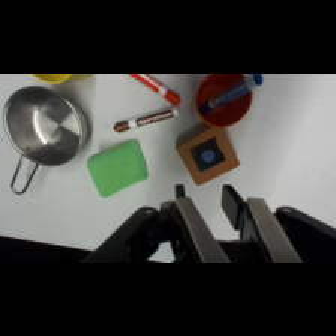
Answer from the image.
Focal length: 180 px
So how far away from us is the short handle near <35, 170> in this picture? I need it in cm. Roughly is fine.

Roughly 34 cm from the viewpoint.

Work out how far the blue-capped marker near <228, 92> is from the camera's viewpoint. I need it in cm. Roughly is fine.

Close to 26 cm.

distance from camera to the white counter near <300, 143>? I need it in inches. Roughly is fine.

It's about 14 in away.

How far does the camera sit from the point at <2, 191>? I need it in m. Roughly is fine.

0.42 m from the camera.

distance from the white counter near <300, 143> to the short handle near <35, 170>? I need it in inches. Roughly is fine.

Roughly 20 in in a straight line.

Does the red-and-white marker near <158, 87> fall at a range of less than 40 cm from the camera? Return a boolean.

True

